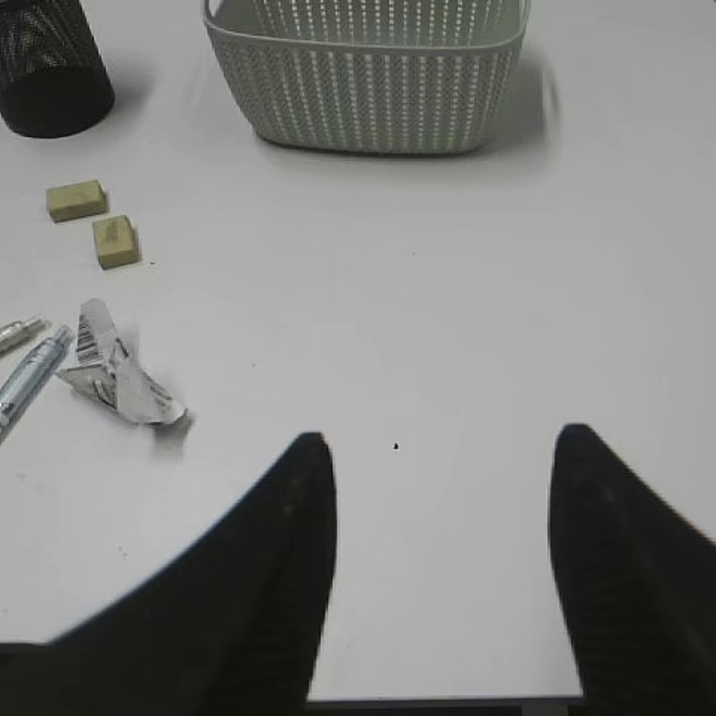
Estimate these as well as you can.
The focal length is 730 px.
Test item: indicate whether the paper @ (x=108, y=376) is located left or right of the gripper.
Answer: To grasp the paper @ (x=108, y=376), the jaws have to slide left.
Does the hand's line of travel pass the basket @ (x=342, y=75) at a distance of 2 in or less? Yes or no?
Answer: no
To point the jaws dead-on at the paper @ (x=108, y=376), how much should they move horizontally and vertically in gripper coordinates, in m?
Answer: In the tool frame, pointing the fingers straight at the paper @ (x=108, y=376) calls for a shift of 0.168 m left and 0.104 m down.
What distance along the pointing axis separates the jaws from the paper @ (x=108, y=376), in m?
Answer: Along where the gripper points, the separation between its tips and the paper @ (x=108, y=376) is 0.237 m.
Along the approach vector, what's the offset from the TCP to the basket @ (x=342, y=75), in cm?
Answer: Along the tool axis, the basket @ (x=342, y=75) sits beyond the tool tip by 37.7 cm.
